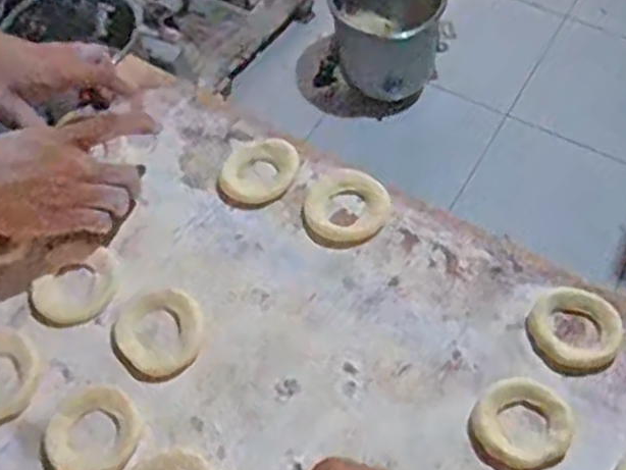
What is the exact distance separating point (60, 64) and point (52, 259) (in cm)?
16.4

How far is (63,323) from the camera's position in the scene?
57.6cm

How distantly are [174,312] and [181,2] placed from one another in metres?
1.62

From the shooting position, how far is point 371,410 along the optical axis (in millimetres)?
524

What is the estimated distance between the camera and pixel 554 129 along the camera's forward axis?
1853mm

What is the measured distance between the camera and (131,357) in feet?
1.82

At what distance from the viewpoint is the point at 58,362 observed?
559 millimetres

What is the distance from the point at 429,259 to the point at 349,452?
15.9cm

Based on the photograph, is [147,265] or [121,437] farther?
[147,265]

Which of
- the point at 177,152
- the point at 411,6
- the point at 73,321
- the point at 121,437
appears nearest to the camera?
the point at 121,437

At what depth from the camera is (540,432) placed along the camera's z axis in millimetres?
500

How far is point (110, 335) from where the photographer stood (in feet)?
1.86

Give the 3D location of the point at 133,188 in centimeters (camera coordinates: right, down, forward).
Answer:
(-14.2, -3.7, 59.9)

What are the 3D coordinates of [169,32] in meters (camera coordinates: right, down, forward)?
(-0.351, -0.498, 1.850)

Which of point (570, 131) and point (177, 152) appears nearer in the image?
point (177, 152)

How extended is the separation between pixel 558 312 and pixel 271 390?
0.22 meters

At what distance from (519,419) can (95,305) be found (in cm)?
32.3

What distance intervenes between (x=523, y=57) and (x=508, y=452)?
59.26 inches

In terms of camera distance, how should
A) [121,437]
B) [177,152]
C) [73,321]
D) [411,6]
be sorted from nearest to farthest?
[121,437] → [73,321] → [177,152] → [411,6]

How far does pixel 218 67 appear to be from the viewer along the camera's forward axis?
1958 millimetres

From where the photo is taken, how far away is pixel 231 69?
198.0 cm

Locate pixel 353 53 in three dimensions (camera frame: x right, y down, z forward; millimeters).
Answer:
(95, -427, 1759)

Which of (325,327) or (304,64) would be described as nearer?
(325,327)
